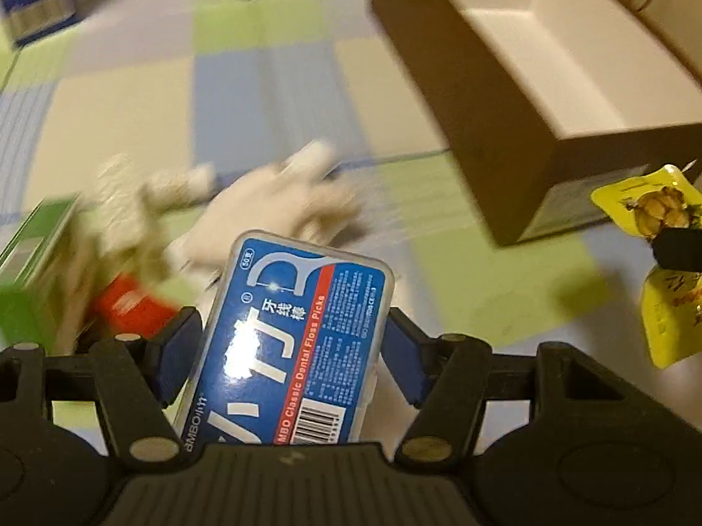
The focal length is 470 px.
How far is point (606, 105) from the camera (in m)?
0.439
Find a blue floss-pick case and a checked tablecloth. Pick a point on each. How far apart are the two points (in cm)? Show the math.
Blue floss-pick case: pixel (298, 339), depth ~ 13.4 cm
Checked tablecloth: pixel (242, 70), depth ~ 44.6 cm
Offset across the image ~ 17.9 cm
Depth offset = 44.6 - 13.4 = 31.2 cm
Distance = sqrt(offset across the image**2 + depth offset**2) = sqrt(17.9**2 + 31.2**2) = 36.0 cm
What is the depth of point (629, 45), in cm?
38.6
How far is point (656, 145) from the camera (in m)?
0.259
